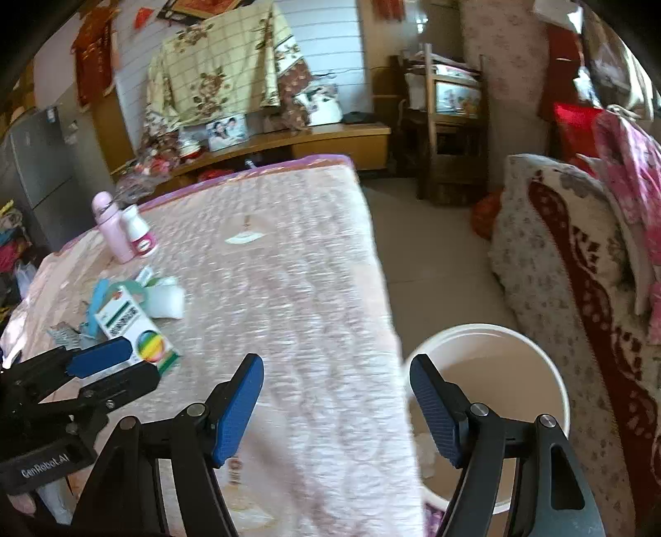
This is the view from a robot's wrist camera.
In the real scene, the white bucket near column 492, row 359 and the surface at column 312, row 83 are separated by 164.3 cm, point to point.
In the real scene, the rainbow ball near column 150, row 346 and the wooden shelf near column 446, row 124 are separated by 142.8 cm, point to point.
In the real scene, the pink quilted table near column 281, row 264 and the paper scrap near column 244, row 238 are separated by 11.5 cm, point to point.
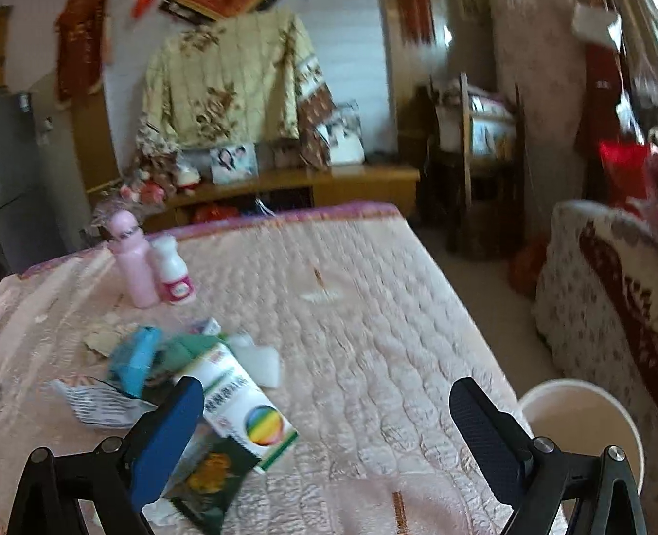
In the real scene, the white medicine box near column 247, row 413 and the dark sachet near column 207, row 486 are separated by 6.8 cm, point to point.
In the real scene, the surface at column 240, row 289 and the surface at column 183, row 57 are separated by 151.7 cm, point to point.
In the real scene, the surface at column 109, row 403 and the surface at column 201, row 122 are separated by 159.5 cm, point to point.
